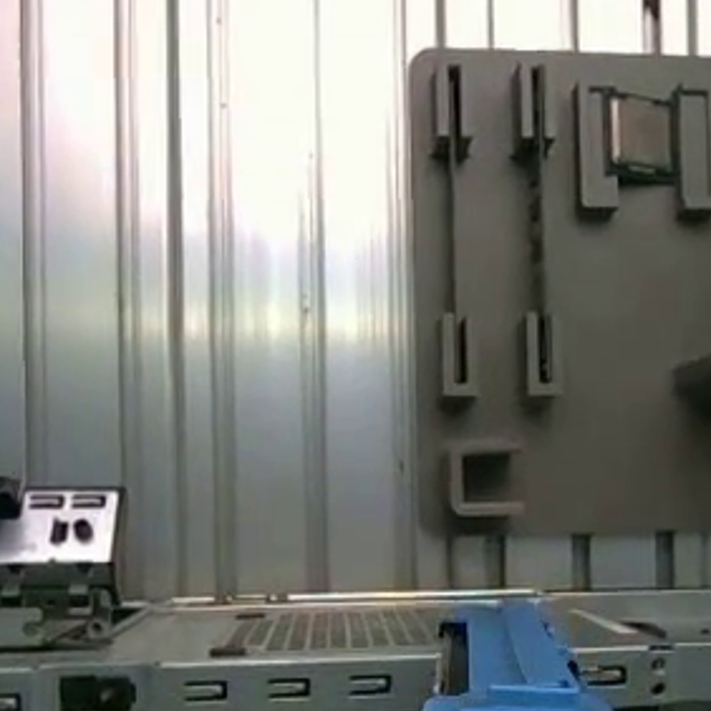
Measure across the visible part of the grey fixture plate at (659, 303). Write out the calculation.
Physical size ≈ 21.8 cm
Opposite edges: (654, 57), (658, 533)
Apparent size = √((658 - 654)² + (533 - 57)²) = 476 px
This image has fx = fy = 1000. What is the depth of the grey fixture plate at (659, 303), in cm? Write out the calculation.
Distance = focal length × physical size / apparent size = 1000 × 21.8 / 476 = 45.8 cm
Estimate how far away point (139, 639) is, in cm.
31.5
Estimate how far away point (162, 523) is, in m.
0.43
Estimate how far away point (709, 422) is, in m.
0.46
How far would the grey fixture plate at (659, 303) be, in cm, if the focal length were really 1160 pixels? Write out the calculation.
Distance = focal length × physical size / apparent size = 1160 × 21.8 / 476 = 53.1 cm
